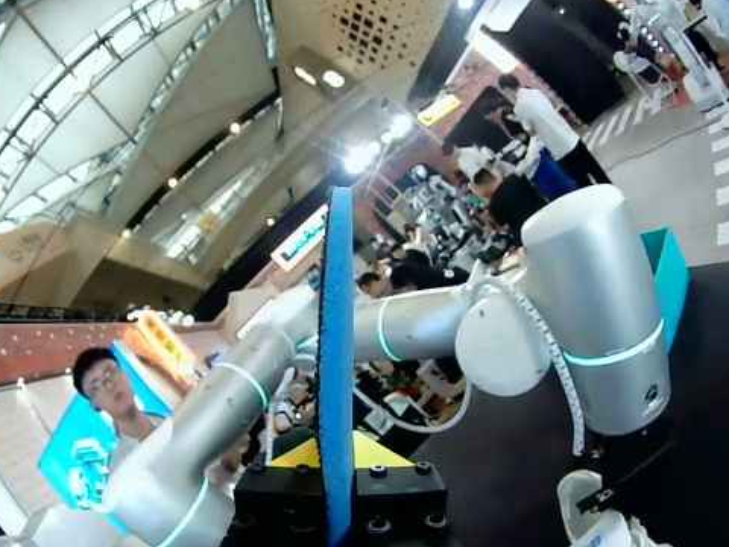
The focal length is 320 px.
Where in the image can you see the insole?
(336, 338)

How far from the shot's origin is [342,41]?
532.6 cm

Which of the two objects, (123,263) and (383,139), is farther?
(383,139)

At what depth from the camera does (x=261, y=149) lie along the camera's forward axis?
6.571m

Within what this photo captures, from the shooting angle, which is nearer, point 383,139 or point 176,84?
point 176,84

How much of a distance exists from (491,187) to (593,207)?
2.747 meters

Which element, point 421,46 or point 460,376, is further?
point 421,46

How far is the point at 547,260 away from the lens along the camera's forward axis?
19.7 cm

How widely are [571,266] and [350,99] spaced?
22.694ft

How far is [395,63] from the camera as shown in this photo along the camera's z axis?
18.006 ft

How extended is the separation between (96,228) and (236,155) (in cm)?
321.0

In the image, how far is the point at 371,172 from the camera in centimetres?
649.0

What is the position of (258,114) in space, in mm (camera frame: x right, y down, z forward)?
(-2101, -3379, 5842)

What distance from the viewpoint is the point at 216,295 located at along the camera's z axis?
7.027 meters

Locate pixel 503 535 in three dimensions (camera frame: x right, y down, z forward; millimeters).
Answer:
(263, 451, 386)

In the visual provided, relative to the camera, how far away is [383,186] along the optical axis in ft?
21.216

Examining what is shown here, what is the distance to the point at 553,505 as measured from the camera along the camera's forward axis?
1.203ft

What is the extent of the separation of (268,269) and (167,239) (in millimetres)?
2406

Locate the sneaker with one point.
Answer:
(612, 546)
